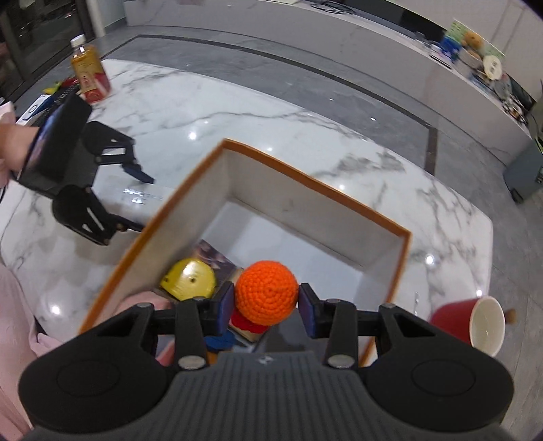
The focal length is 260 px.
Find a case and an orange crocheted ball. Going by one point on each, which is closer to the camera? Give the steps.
Case: at (143, 197), depth ≈ 31.0 cm
Orange crocheted ball: at (266, 293), depth ≈ 12.2 cm
Compare the depths: 12.2 < 31.0
Closer to the camera: orange crocheted ball
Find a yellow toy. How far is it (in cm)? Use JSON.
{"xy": [190, 283], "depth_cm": 25.0}
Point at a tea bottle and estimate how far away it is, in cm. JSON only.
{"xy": [89, 73], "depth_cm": 37.6}
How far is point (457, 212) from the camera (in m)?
0.372
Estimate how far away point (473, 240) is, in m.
0.349
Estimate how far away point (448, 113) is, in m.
1.108
